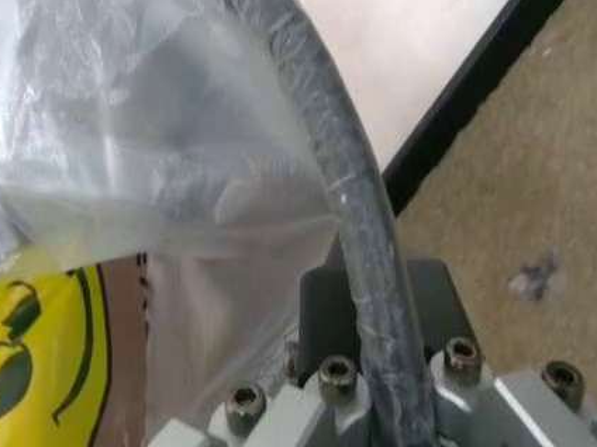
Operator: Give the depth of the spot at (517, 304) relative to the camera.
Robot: Approximately 0.402 m
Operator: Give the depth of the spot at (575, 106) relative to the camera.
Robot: Approximately 0.418 m
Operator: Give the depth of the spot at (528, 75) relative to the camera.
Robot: Approximately 0.458 m
